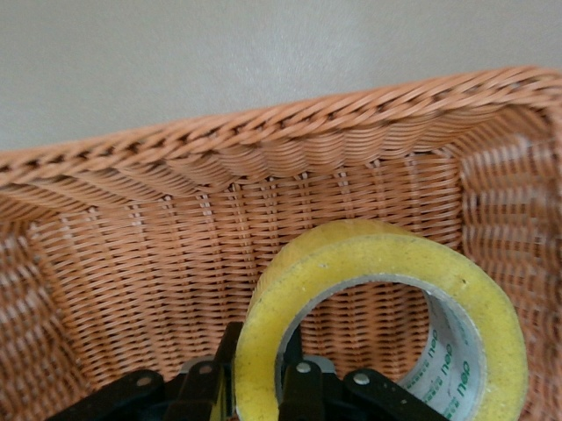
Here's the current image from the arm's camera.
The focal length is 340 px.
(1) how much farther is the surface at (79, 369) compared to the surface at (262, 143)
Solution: 0.087 metres
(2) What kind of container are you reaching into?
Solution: You are reaching into a woven basket.
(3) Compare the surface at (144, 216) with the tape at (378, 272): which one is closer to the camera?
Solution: the tape at (378, 272)
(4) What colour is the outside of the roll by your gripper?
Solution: Yellow
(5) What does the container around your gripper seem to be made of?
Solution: It seems to be made of woven wicker or a similar material.
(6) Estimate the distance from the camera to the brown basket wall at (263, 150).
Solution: 0.163 metres
